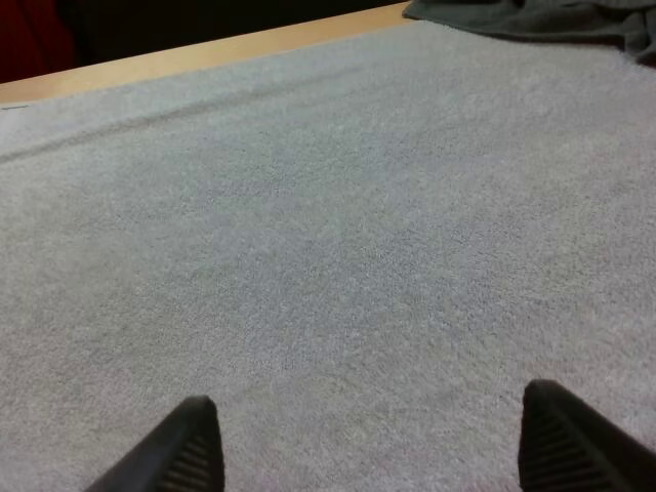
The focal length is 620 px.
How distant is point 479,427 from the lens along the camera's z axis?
267mm

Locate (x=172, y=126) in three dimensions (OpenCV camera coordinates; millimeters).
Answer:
(-124, -96, 463)

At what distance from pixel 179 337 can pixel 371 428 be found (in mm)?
109

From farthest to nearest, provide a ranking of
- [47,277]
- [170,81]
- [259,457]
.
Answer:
[170,81]
[47,277]
[259,457]

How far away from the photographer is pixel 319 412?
278mm

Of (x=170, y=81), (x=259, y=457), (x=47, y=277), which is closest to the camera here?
(x=259, y=457)

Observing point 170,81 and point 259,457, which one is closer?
point 259,457

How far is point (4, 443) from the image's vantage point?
0.912 feet

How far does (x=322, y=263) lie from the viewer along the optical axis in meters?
0.36

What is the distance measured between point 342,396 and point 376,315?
52 mm

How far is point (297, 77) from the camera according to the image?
0.49 m

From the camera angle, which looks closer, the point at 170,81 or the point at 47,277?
the point at 47,277

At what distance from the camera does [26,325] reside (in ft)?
1.12

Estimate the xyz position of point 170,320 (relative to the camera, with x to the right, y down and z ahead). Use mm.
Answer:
(-89, 33, 326)

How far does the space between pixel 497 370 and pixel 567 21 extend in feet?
1.11

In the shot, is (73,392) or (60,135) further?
(60,135)

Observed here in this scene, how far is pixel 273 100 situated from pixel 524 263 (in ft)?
0.78

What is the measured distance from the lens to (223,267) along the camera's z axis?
0.36m

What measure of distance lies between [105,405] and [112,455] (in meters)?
0.03

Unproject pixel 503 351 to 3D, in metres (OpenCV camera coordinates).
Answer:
(0.077, 0.044, 0.296)

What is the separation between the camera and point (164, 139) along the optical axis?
452 millimetres

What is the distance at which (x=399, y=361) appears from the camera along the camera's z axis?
30.2 cm

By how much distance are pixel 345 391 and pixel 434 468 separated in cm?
5.5
